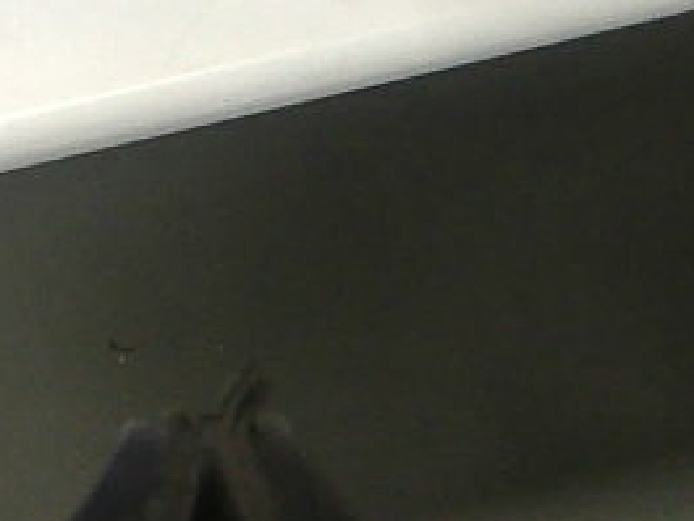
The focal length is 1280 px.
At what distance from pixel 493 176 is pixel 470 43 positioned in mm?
682

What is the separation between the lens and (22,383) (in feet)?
3.12

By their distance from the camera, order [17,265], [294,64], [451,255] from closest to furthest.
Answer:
[294,64]
[17,265]
[451,255]

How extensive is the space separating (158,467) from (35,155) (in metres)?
0.27

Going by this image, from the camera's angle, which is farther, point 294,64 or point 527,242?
point 527,242

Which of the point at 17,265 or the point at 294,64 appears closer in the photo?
the point at 294,64

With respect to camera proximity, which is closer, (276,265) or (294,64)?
(294,64)

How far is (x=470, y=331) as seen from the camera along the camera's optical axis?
1.03 metres

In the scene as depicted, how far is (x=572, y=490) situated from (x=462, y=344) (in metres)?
0.14

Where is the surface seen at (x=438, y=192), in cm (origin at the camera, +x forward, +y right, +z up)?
(105.4, 7.4, 5.5)

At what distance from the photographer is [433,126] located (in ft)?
3.49

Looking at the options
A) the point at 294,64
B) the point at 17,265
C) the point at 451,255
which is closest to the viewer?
the point at 294,64

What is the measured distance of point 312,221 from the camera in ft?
3.41

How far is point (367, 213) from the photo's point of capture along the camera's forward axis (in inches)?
41.15

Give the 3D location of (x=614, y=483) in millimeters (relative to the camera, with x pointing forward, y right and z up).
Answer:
(1010, 199, -167)

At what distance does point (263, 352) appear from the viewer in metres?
1.02

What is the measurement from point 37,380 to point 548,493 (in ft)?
1.30

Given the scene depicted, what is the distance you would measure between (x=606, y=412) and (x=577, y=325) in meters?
0.07

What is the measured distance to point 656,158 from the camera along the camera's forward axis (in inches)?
42.45

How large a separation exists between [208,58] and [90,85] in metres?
0.04

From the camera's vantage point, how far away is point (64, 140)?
14.23 inches

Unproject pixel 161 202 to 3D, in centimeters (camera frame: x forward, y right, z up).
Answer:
(100.2, -14.6, 4.5)

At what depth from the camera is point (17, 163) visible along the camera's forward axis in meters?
0.36
